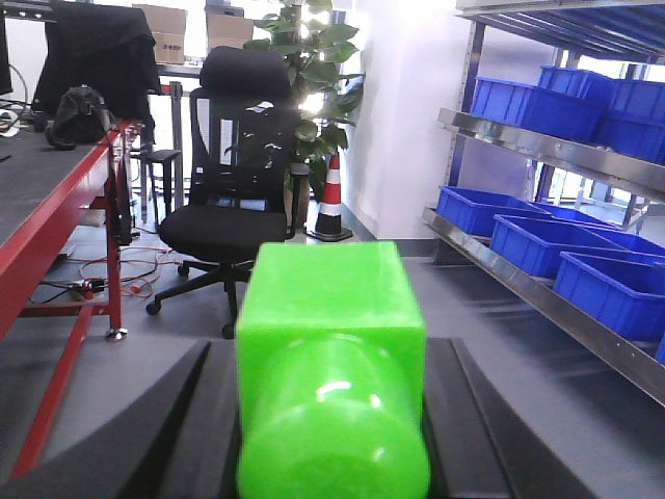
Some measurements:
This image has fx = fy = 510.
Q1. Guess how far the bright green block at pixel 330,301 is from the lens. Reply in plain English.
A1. The bright green block at pixel 330,301 lies at roughly 0.09 m from the camera.

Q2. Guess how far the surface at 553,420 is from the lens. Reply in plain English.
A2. The surface at 553,420 lies at roughly 1.79 m from the camera.

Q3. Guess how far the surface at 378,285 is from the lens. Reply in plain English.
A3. The surface at 378,285 lies at roughly 0.10 m from the camera.

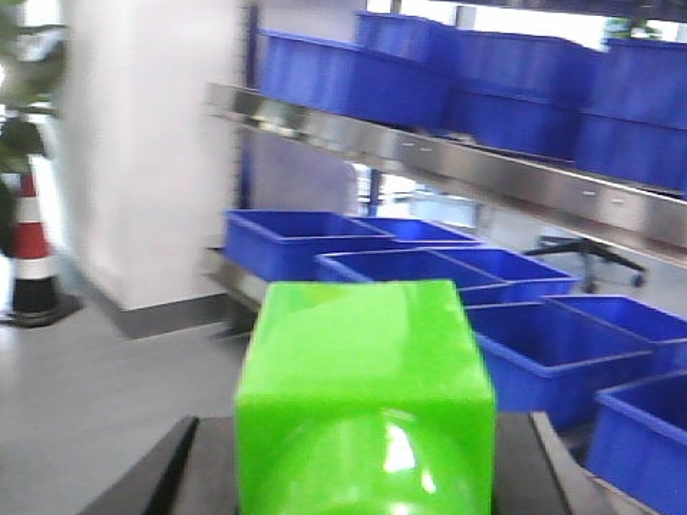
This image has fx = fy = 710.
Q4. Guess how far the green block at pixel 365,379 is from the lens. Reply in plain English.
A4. The green block at pixel 365,379 lies at roughly 0.09 m from the camera.

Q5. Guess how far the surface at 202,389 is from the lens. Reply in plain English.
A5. The surface at 202,389 lies at roughly 2.37 m from the camera.

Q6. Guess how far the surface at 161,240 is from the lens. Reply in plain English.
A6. The surface at 161,240 lies at roughly 2.50 m from the camera.

